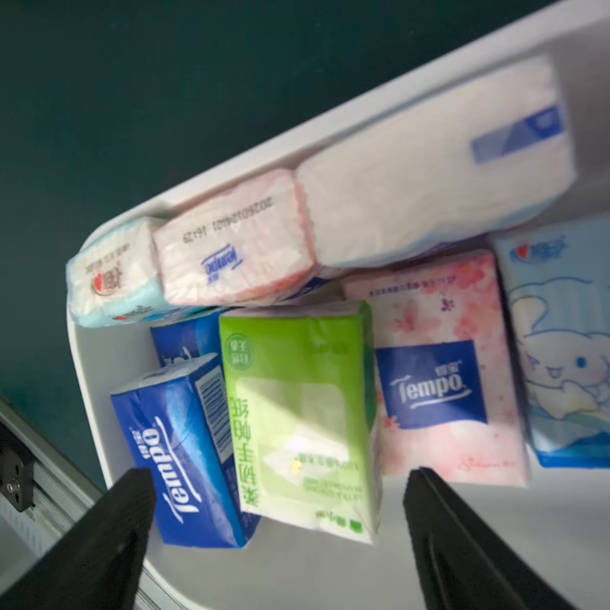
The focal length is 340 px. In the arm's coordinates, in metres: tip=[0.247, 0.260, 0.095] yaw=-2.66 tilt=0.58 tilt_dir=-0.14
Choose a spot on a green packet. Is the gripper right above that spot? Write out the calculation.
Green packet: pixel (296, 417)
Going straight down, the gripper lands at: (314, 453)
Error right in the image ≈ -0.007 m
Error up in the image ≈ 0.010 m
Image right, in the arm's axes = (cos(yaw), sin(yaw)) = (cos(-2.66), sin(-2.66)) = (-0.886, -0.463)
Image up, in the arm's axes = (-sin(yaw), cos(yaw)) = (0.463, -0.886)
Move = error right × image right + error up × image up = -0.007 × (-0.886, -0.463) + 0.010 × (0.463, -0.886) = (0.011, -0.006) m
Goal = tip + move = (0.247, 0.260) + (0.011, -0.006) = (0.258, 0.254) m
Length of the move = √(0.011² + (-0.006)²) = 0.013 m
Lined up (within 0.02 m)? 0.013 < 0.02, so yes
